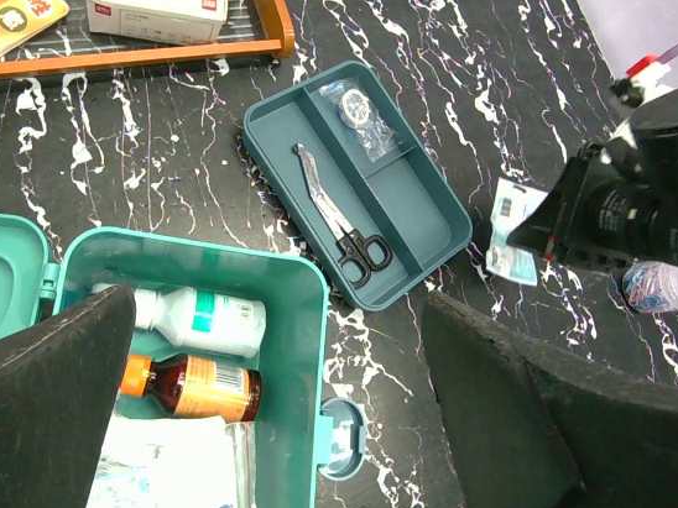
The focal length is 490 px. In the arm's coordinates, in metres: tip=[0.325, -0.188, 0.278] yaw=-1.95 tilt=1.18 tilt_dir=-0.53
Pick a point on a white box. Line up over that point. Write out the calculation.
White box: at (131, 1)
Spot straight below the gripper: (175, 347)
Offset right in the picture: about -0.057 m
Offset up in the picture: about 0.268 m
Picture right, in the arm's axes = (cos(yaw), sin(yaw)) = (cos(-1.95), sin(-1.95)) = (-0.370, -0.929)
Picture up, in the arm's axes = (-sin(yaw), cos(yaw)) = (0.929, -0.370)
Move = offset right * picture right + offset up * picture up = -0.057 * (-0.370, -0.929) + 0.268 * (0.929, -0.370) = (0.270, -0.046) m
New position = tip + move = (0.325, -0.188) + (0.270, -0.046) = (0.595, -0.234) m
Length of the move = sqrt(0.270^2 + (-0.046)^2) = 0.274 m
Lined up to begin with (within 0.02 m)? 0.274 >= 0.02, so no
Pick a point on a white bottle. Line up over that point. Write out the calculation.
White bottle: at (199, 319)
Spot straight below the gripper: (175, 347)
Offset right in the picture: about 0.014 m
Offset up in the picture: about 0.019 m
Picture right, in the arm's axes = (cos(yaw), sin(yaw)) = (cos(-1.95), sin(-1.95)) = (-0.370, -0.929)
Picture up, in the arm's axes = (-sin(yaw), cos(yaw)) = (0.929, -0.370)
Move = offset right * picture right + offset up * picture up = 0.014 * (-0.370, -0.929) + 0.019 * (0.929, -0.370) = (0.012, -0.020) m
New position = tip + move = (0.325, -0.188) + (0.012, -0.020) = (0.337, -0.208) m
Length of the move = sqrt(0.012^2 + (-0.020)^2) = 0.023 m
Lined up to begin with (within 0.02 m)? 0.023 >= 0.02, so no
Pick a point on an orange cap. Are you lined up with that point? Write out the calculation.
Orange cap: at (136, 371)
Spot straight below the gripper: (175, 347)
Offset right in the picture: about -0.027 m
Offset up in the picture: about -0.017 m
Picture right, in the arm's axes = (cos(yaw), sin(yaw)) = (cos(-1.95), sin(-1.95)) = (-0.370, -0.929)
Picture up, in the arm's axes = (-sin(yaw), cos(yaw)) = (0.929, -0.370)
Move = offset right * picture right + offset up * picture up = -0.027 * (-0.370, -0.929) + (-0.017) * (0.929, -0.370) = (-0.006, 0.031) m
New position = tip + move = (0.325, -0.188) + (-0.006, 0.031) = (0.319, -0.157) m
Length of the move = sqrt((-0.006)^2 + 0.031^2) = 0.032 m
Lined up (within 0.02 m)? 0.032 >= 0.02, so no
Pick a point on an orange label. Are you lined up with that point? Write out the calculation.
Orange label: at (217, 387)
Spot straight below the gripper: (175, 347)
Offset right in the picture: about 0.029 m
Offset up in the picture: about -0.027 m
Picture right, in the arm's axes = (cos(yaw), sin(yaw)) = (cos(-1.95), sin(-1.95)) = (-0.370, -0.929)
Picture up, in the arm's axes = (-sin(yaw), cos(yaw)) = (0.929, -0.370)
Move = offset right * picture right + offset up * picture up = 0.029 * (-0.370, -0.929) + (-0.027) * (0.929, -0.370) = (-0.036, -0.017) m
New position = tip + move = (0.325, -0.188) + (-0.036, -0.017) = (0.289, -0.205) m
Length of the move = sqrt((-0.036)^2 + (-0.017)^2) = 0.040 m
Lined up (within 0.02 m)? 0.040 >= 0.02, so no
